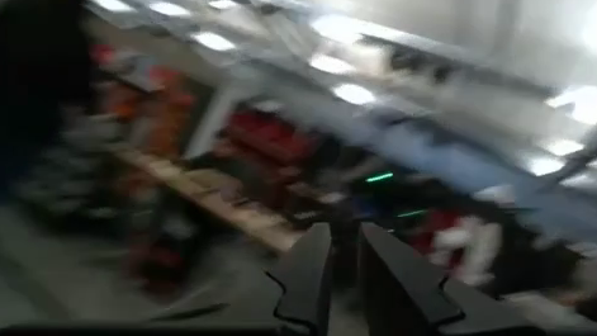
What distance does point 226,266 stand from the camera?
356.6 centimetres

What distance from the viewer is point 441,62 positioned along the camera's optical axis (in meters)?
3.79

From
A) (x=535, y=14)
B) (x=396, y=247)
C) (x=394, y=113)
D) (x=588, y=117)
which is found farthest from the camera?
(x=394, y=113)

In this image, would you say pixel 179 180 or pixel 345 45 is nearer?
pixel 179 180

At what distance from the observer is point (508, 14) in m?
3.00

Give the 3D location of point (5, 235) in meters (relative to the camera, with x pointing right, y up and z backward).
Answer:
(-1.781, -0.411, -2.540)

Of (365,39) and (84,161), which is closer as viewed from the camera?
(84,161)

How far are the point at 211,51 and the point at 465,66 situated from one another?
266.2 cm

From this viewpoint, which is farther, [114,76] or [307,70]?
[307,70]

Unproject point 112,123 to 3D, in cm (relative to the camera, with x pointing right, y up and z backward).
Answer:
(-138.9, 33.0, -311.8)

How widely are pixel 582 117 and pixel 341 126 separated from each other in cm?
233.2

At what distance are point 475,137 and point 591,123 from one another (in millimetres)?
1043

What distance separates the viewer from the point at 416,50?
3790 mm

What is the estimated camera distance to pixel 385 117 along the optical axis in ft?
15.03

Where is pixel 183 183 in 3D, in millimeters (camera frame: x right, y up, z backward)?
(-747, -101, -2697)

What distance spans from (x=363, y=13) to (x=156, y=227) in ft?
8.56

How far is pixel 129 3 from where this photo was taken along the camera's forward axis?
14.013 feet

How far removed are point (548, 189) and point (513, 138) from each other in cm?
60.4

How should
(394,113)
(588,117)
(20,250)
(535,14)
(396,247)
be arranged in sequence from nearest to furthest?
(396,247) < (20,250) < (535,14) < (588,117) < (394,113)

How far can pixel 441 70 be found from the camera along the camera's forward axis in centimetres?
388.1

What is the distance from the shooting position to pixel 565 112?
11.659 feet

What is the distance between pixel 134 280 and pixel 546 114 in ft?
12.14

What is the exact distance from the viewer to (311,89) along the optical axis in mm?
4834
